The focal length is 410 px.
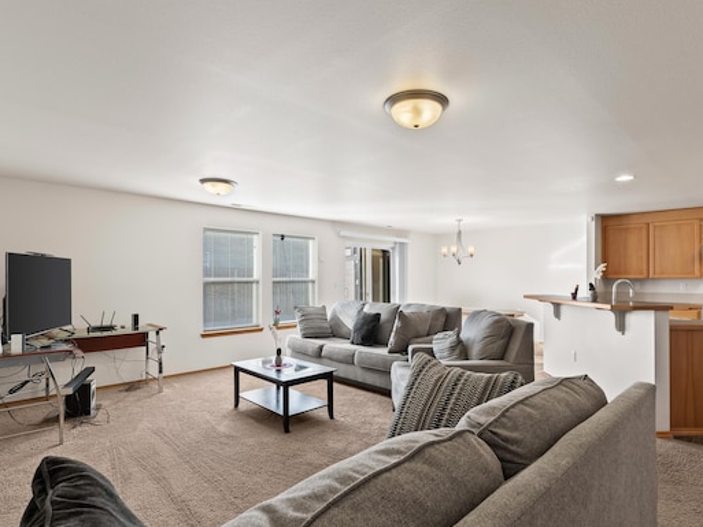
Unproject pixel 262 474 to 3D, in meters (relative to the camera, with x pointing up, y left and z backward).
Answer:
(-1.35, 0.56, -2.60)

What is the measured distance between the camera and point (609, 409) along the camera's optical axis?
1.16 meters

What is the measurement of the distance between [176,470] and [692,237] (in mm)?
6766

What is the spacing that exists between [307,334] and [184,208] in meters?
2.29

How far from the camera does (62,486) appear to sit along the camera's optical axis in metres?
0.70

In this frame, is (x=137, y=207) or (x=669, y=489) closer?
(x=669, y=489)

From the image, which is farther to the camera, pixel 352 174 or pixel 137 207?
pixel 137 207

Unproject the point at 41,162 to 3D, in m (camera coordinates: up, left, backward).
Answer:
(0.86, 2.63, -3.71)

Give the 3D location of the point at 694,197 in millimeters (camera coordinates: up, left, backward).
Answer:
(809, -4222, -4710)

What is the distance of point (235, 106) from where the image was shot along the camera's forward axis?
2461mm

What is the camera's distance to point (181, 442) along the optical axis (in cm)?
315

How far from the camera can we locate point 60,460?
0.78 m

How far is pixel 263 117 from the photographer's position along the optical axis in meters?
2.61

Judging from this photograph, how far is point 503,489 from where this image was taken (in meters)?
0.75

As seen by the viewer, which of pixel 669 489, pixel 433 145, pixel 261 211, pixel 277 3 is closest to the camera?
pixel 277 3

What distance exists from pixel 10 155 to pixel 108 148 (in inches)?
36.3

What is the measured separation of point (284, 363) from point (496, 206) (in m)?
3.55

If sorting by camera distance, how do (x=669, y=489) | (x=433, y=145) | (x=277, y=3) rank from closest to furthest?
(x=277, y=3) → (x=669, y=489) → (x=433, y=145)

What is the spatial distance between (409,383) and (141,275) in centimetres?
442

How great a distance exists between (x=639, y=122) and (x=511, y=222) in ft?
15.7

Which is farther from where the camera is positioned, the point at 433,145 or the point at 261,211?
the point at 261,211

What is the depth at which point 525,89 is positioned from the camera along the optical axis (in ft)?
6.93

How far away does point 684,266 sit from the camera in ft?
18.0
